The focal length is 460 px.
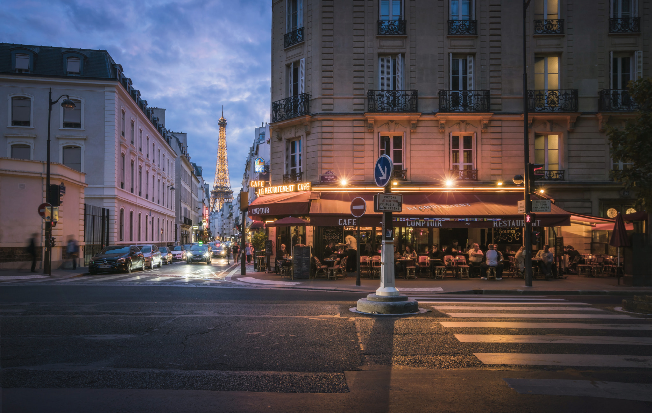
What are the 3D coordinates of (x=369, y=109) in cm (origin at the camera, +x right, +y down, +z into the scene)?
(198, -446, 2100)

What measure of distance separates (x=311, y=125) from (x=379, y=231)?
592 centimetres

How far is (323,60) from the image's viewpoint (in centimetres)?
2130

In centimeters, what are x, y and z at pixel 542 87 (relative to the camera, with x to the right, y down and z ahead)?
(1015, -560, 2148)

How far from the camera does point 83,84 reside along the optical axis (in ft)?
106

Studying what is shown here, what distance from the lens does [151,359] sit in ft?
19.2

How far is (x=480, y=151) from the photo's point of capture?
21.2 metres

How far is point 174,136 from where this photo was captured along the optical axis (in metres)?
69.8

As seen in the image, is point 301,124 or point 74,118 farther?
point 74,118

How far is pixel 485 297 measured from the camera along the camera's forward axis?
515 inches

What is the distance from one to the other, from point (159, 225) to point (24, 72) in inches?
932

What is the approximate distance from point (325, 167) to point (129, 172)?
76.7ft

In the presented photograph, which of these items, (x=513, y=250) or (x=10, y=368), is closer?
(x=10, y=368)

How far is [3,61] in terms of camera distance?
31.5 meters

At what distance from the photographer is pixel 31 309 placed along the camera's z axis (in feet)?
31.7

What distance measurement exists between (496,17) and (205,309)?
19118 millimetres

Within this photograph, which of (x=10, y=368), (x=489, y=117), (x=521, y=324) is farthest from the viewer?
(x=489, y=117)

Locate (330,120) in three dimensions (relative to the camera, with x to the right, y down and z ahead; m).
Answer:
(0.20, -4.00, 21.19)

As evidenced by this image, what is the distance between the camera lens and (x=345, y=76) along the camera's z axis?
69.8ft

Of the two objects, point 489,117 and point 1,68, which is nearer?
point 489,117

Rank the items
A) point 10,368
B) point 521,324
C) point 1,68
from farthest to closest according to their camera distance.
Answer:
1. point 1,68
2. point 521,324
3. point 10,368

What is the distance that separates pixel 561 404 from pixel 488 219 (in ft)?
48.4

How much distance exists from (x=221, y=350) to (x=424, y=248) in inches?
635
